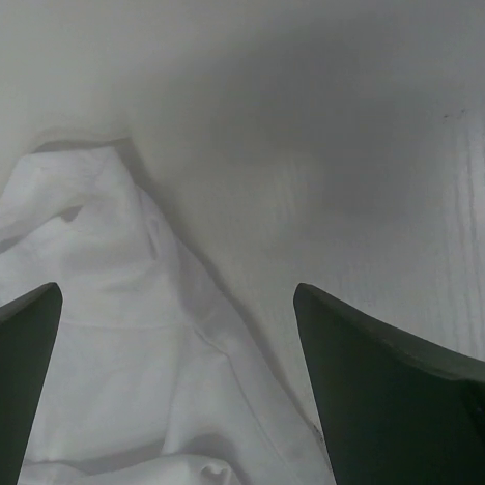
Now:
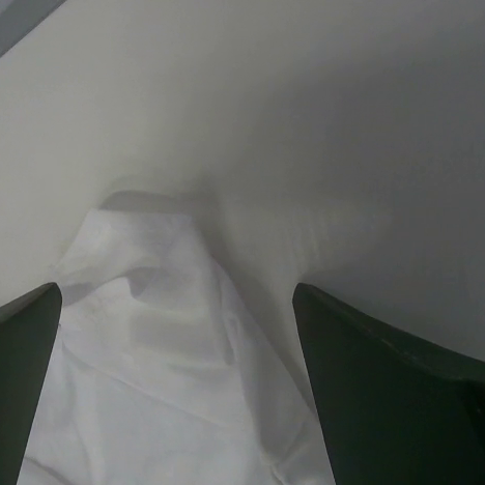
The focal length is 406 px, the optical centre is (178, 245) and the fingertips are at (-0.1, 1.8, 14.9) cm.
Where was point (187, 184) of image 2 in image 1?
[106, 124]
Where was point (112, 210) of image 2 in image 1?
[42, 153]
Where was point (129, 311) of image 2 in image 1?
[60, 250]
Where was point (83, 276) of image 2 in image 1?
[12, 230]
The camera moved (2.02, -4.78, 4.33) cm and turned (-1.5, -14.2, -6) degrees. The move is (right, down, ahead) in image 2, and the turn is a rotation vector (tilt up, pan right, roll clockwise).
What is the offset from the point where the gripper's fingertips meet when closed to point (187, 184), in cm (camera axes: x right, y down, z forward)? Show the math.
In image 1: (106, 124)
Lens distortion: small
With the camera's turn undone = (106, 124) rotated by (1.5, 14.2, 6) degrees = (221, 112)
Shift in y = 112 - 184 = -72 px
Pixels from centre = 112 - 245 = -133 px
Depth = (focal length * move down - pixels from centre * move ahead) / shift = (406 * (-4.78) - (-133) * 4.33) / (-72) = (-1940.68 - (-575.89)) / (-72) = -1364.79 / (-72) = 19.0 cm
Right of the camera = (x - centre x) * depth / focal length = (187 - 178) * 19.0 / 406 = 0.4 cm
Down from the camera = (y - centre y) * depth / focal length = (184 - 245) * 19.0 / 406 = -2.9 cm
Offset = (right, down, depth) - fingertips = (0.4, -2.9, 19.0) - (-0.1, 1.8, 14.9) = (0.5, -4.7, 4.1) cm
Between the fingers? no
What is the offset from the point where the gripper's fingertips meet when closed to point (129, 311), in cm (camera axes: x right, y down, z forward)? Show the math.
In image 1: (60, 250)
Lens distortion: small
With the camera's turn undone = (60, 250) rotated by (1.5, 14.2, 6) degrees = (164, 233)
Shift in y = 233 - 311 = -78 px
Pixels from centre = 233 - 245 = -12 px
Depth = (focal length * move down - pixels from centre * move ahead) / shift = (406 * (-4.78) - (-12) * 4.33) / (-78) = (-1940.68 - (-51.96)) / (-78) = -1888.72 / (-78) = 24.2 cm
Right of the camera = (x - centre x) * depth / focal length = (129 - 178) * 24.2 / 406 = -2.9 cm
Down from the camera = (y - centre y) * depth / focal length = (311 - 245) * 24.2 / 406 = 3.9 cm
Offset = (right, down, depth) - fingertips = (-2.9, 3.9, 24.2) - (-0.1, 1.8, 14.9) = (-2.8, 2.1, 9.3) cm
Between the fingers? no
